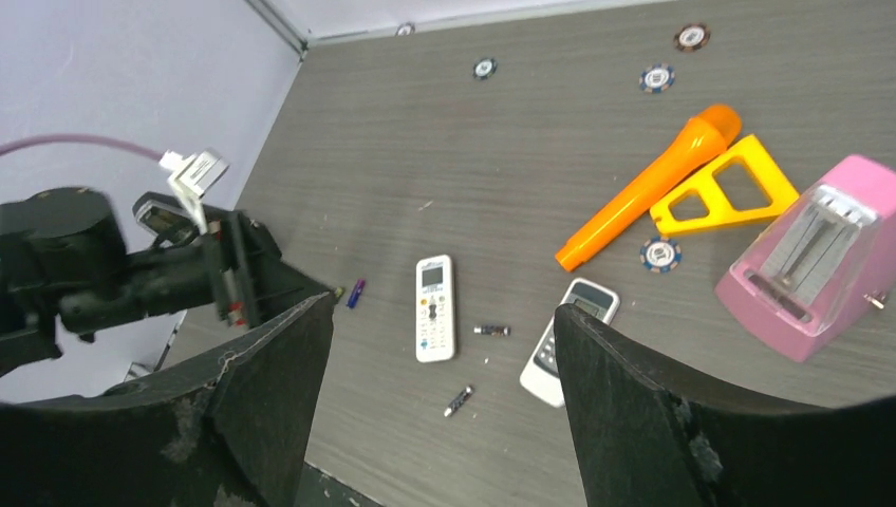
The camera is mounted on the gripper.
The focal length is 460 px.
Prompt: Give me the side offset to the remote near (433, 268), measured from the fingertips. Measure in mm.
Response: left: 19

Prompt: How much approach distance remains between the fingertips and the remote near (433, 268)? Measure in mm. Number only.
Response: 273

